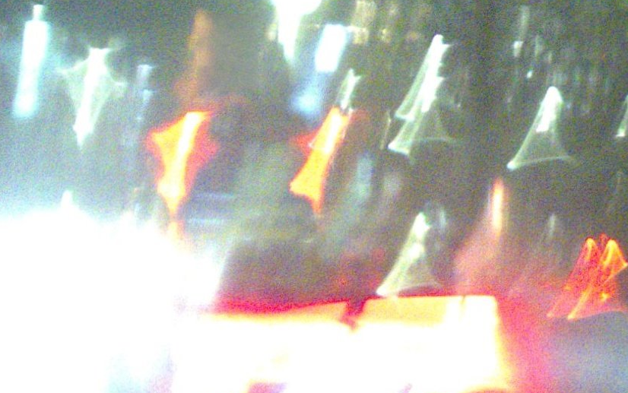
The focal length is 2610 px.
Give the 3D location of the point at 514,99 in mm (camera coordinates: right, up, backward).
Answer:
(2928, 1422, -38115)

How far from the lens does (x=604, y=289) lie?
43.0 feet

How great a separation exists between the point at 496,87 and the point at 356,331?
82.8ft

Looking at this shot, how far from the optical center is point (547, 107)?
1513 inches

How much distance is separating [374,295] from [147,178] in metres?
28.3

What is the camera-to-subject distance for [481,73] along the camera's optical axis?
37.8m

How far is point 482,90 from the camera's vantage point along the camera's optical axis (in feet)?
125

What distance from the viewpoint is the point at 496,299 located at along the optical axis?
1318cm

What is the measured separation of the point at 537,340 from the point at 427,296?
603 mm

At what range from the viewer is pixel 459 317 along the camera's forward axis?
13.2m

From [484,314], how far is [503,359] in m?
0.27

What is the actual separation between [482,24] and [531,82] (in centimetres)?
112

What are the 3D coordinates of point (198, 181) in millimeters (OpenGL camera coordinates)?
(-1480, 197, -33724)

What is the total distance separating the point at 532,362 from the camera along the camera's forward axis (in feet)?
43.4

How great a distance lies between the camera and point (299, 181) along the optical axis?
33.8m

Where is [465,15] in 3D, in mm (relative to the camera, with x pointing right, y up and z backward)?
(2214, 2622, -38101)

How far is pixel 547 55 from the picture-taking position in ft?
126
